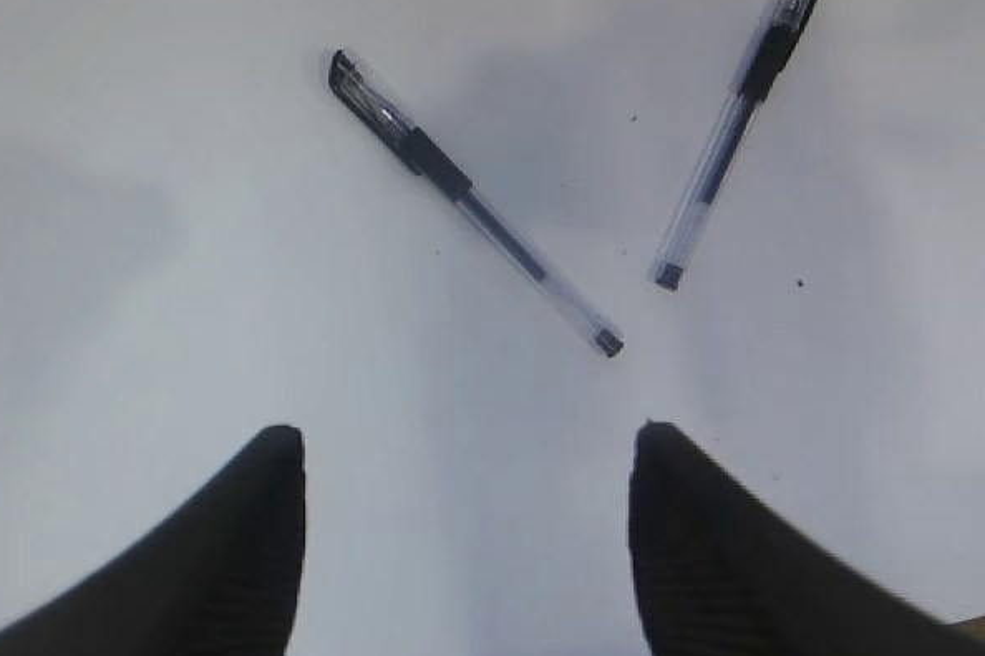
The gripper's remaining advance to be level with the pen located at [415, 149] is 0.192 m.
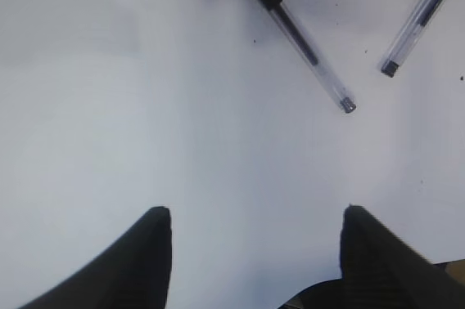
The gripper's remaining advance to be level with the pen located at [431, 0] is 0.167 m.
